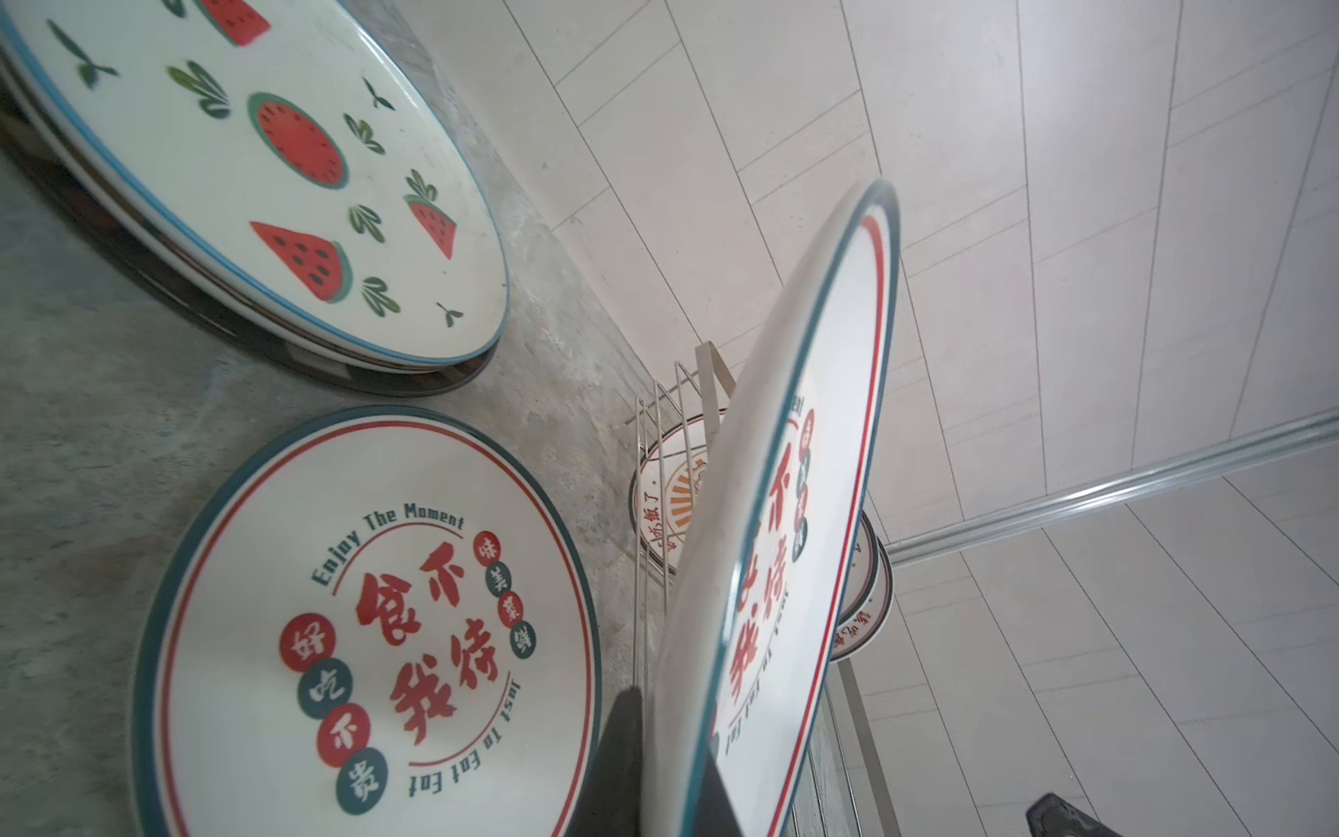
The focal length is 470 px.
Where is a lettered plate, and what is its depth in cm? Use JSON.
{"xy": [369, 667], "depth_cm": 17.5}
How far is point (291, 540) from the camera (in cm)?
16.4
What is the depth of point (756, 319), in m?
0.62
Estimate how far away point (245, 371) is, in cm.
18.2
